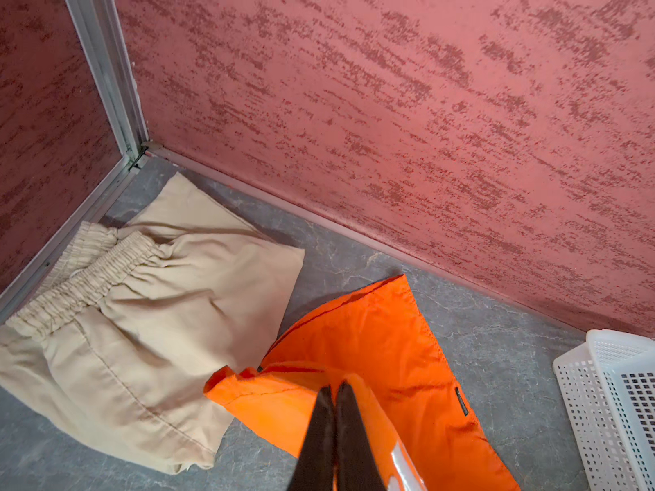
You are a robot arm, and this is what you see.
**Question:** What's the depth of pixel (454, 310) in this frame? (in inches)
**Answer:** It's roughly 21.7 inches from the lens.

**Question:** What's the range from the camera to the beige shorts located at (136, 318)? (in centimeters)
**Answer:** 33.8 centimeters.

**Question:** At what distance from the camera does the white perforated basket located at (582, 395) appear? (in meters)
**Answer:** 0.496 meters.

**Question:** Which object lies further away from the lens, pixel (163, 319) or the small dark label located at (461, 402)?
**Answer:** The small dark label located at (461, 402) is farther.

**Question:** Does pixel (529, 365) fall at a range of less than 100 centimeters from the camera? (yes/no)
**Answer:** yes

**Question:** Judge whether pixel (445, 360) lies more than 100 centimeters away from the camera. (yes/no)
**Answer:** no

